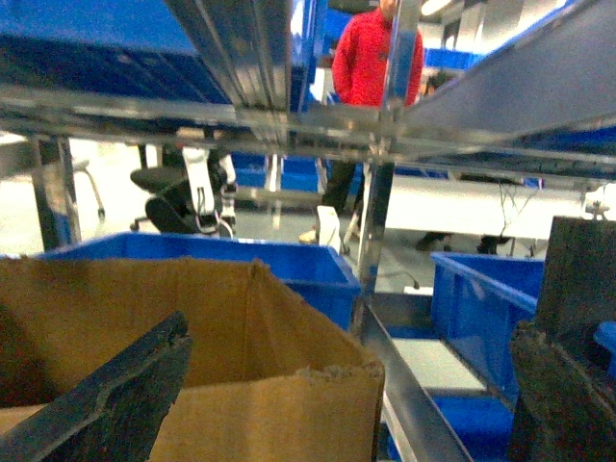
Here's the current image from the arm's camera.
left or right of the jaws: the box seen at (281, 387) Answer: From what I can see, left.
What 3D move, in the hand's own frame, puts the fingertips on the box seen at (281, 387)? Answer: It's 1.1 inches to the left, 3.9 inches down and 2.3 inches forward.
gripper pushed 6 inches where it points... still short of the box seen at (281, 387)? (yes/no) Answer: No.
